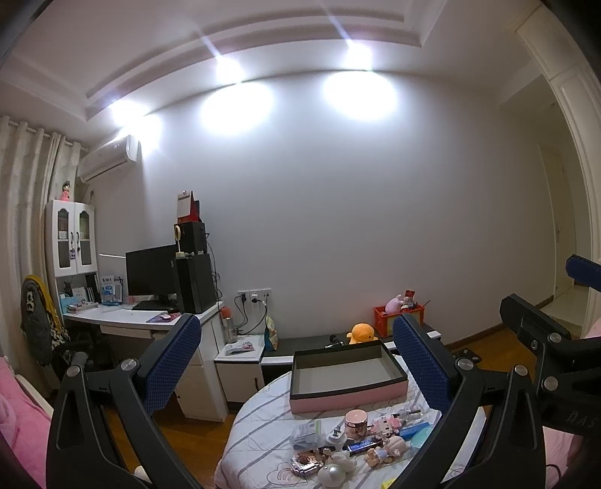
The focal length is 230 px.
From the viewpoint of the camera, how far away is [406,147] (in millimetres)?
1571

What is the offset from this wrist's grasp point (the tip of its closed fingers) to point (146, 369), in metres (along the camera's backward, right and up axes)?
(0.068, -0.053, -0.009)

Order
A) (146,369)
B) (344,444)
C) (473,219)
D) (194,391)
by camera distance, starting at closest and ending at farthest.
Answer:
(146,369) < (344,444) < (194,391) < (473,219)

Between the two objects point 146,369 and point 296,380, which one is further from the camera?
point 296,380

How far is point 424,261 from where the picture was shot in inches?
62.05

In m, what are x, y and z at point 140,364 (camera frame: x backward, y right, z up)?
(-0.064, -0.057, -0.043)

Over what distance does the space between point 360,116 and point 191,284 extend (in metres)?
1.740

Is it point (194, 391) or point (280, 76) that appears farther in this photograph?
point (280, 76)

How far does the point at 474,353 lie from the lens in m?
1.354

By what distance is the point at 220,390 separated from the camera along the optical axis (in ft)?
4.031

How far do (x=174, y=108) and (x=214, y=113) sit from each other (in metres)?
0.478

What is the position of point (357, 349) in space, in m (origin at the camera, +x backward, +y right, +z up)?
(-0.652, 0.193, -0.316)

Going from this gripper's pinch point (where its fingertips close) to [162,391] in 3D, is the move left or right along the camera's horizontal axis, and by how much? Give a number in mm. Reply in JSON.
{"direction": "left", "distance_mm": 50}

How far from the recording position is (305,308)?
63.56 inches

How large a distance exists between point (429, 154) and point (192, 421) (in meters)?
2.661

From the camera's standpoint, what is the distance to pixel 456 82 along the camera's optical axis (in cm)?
150.8

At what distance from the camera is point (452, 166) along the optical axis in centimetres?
155.2

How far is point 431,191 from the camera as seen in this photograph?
156.7cm

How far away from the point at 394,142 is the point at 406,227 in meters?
0.684

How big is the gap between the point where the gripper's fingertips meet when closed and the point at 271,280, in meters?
1.514

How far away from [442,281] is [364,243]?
0.747 meters

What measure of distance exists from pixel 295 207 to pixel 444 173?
1288 mm

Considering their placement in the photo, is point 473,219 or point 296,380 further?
point 473,219

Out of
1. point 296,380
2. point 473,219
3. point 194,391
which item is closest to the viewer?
point 296,380

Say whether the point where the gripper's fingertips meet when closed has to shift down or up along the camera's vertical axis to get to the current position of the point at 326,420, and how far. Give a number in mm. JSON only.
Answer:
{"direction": "down", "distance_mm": 338}

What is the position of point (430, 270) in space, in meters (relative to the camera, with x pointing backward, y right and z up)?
(-1.574, 1.056, -0.178)

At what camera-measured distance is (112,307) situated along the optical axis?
59.79 inches
